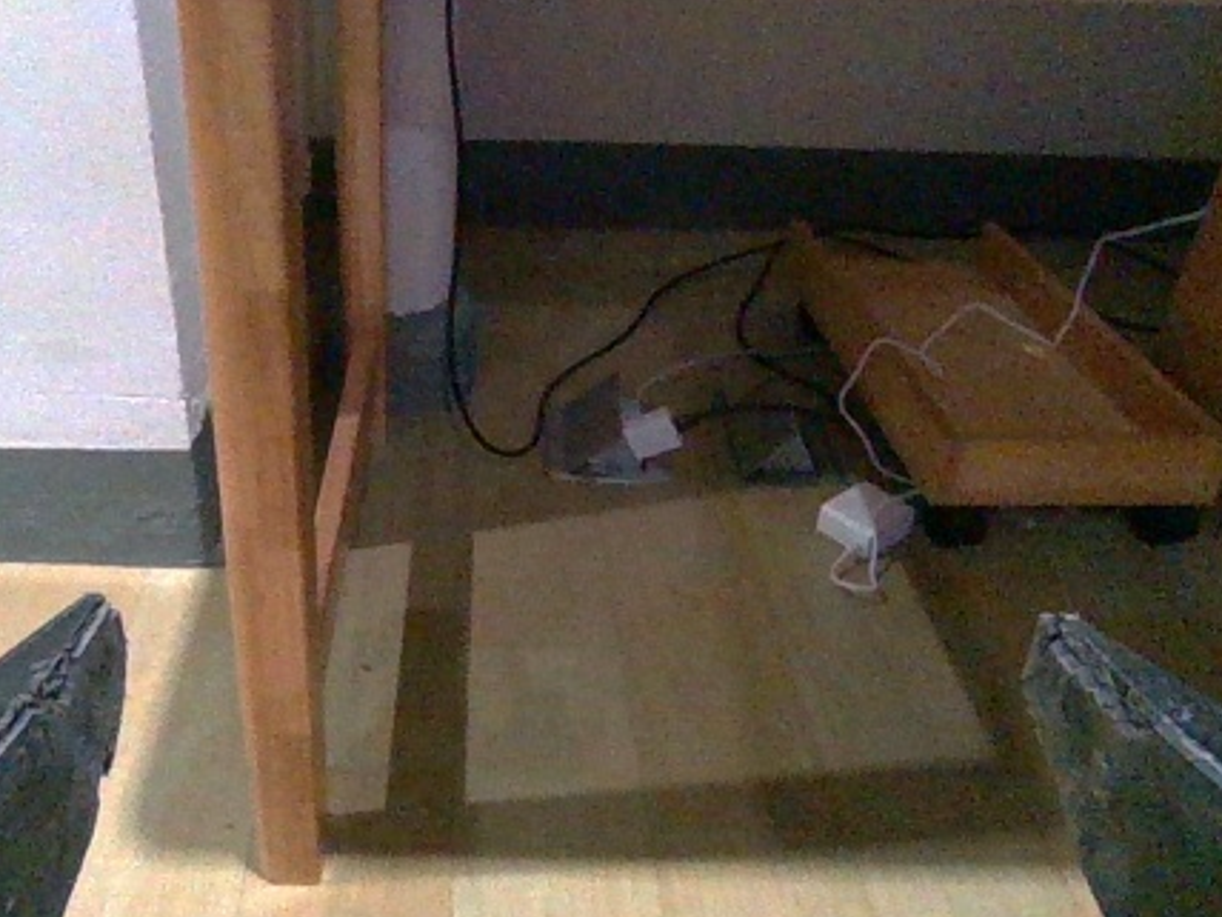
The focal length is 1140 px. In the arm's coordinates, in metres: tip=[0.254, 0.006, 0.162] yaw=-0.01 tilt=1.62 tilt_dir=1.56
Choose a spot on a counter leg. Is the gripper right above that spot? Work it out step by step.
Counter leg: pixel (246, 278)
Spot straight below the gripper: below the picture
Offset right in the picture ~ -0.098 m
Offset up in the picture ~ 0.351 m
Picture right, in the arm's axes = (cos(yaw), sin(yaw)) = (cos(-0.01), sin(-0.01)) = (1.000, -0.010)
Picture up, in the arm's axes = (-sin(yaw), cos(yaw)) = (0.010, 1.000)
Move = offset right * picture right + offset up * picture up = -0.098 * (1.000, -0.010) + 0.351 * (0.010, 1.000) = (-0.094, 0.352) m
New position = tip + move = (0.254, 0.006) + (-0.094, 0.352) = (0.160, 0.358) m
Length of the move = sqrt((-0.094)**2 + 0.352**2) = 0.364 m
Lined up (within 0.02 m)? 0.364 >= 0.02, so no
